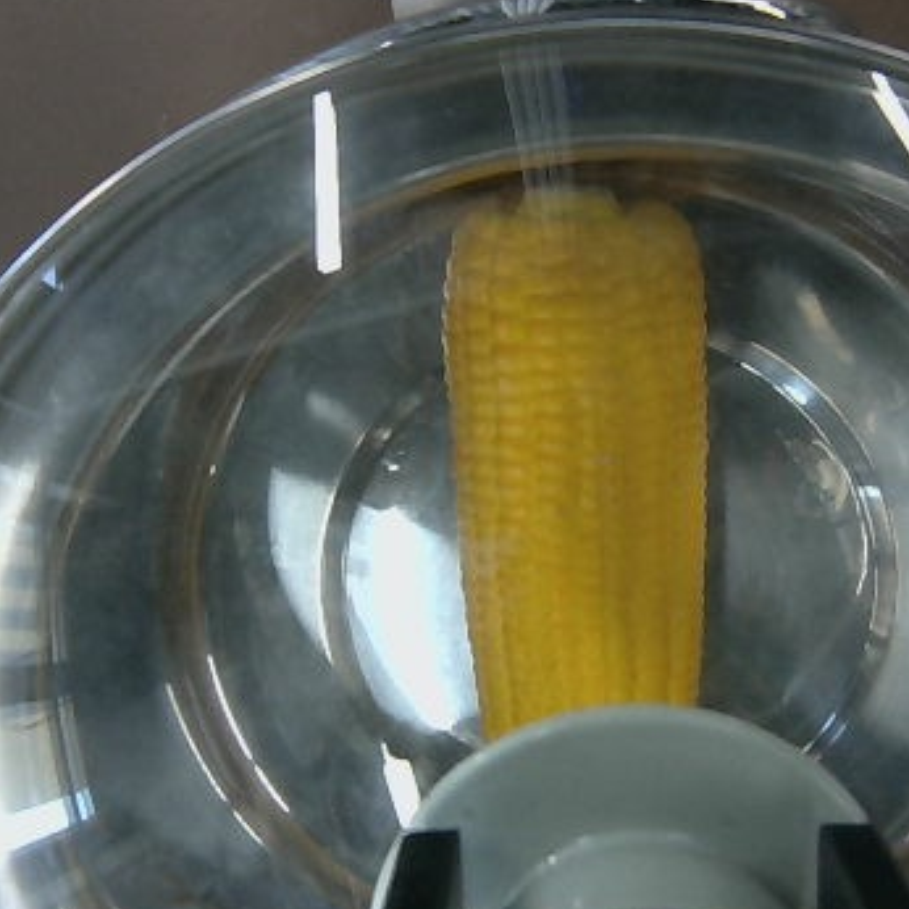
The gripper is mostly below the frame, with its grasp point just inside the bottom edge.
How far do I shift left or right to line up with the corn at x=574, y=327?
Approximately 0.007 metres left.
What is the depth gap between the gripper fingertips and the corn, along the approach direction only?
That'd be 0.066 metres.
